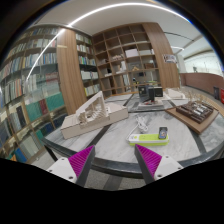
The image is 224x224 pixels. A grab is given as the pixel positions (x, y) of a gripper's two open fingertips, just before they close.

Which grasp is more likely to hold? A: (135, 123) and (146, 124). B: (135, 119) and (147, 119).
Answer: A

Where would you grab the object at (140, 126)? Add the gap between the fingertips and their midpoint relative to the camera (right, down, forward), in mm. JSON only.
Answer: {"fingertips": [[134, 125], [147, 124]], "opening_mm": 88, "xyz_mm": [187, 86, 543]}

